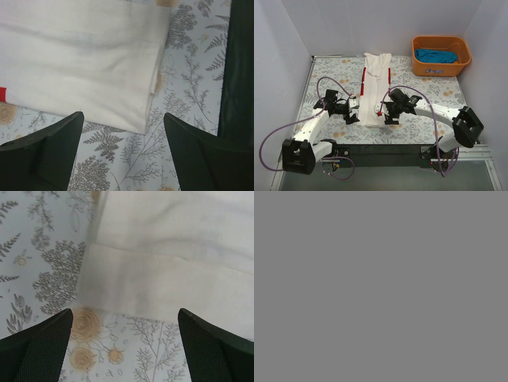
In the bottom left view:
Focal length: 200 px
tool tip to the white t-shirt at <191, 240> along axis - 10 cm
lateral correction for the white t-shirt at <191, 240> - right: 7 cm
